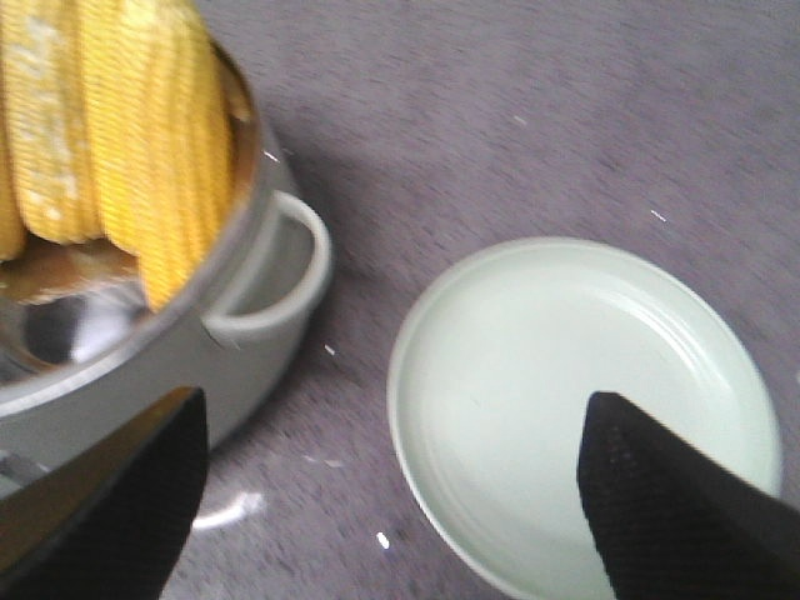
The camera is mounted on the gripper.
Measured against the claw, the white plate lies right.
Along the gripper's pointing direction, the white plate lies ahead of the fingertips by 23.0cm.
